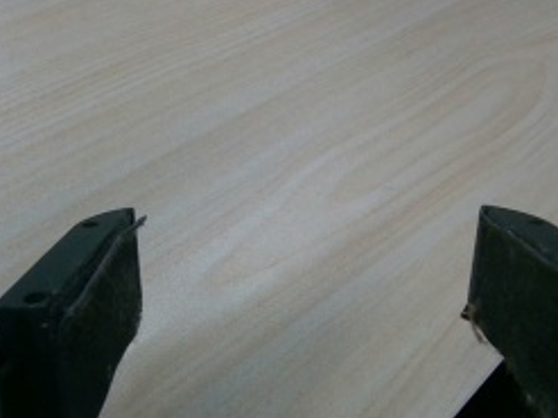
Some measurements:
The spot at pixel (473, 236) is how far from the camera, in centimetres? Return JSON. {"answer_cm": 15.8}
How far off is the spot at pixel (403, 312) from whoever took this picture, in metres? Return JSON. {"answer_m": 0.138}
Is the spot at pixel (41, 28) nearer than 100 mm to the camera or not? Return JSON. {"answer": false}
